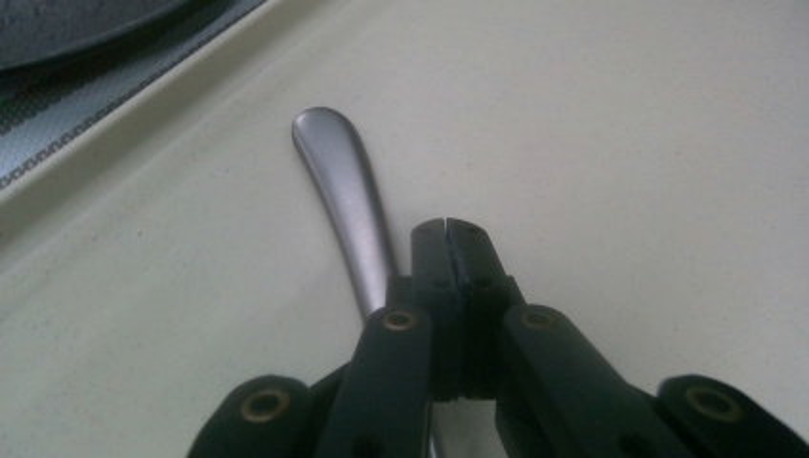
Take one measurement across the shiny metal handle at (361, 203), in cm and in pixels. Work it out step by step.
Actual span ≈ 1.4 cm
Opposite edges: (331, 215), (379, 196)
Span in pixels = √((379 - 331)² + (215 - 196)²) = 52 px
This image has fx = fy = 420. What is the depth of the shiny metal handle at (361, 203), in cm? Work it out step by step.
Depth = focal length · actual span / span in pixels = 420 · 1.4 / 52 = 11.3 cm
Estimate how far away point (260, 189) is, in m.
0.118
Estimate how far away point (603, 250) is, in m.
0.122
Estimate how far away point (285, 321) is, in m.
0.106
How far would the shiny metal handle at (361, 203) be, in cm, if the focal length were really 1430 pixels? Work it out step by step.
Depth = focal length · actual span / span in pixels = 1430 · 1.4 / 52 = 38.5 cm
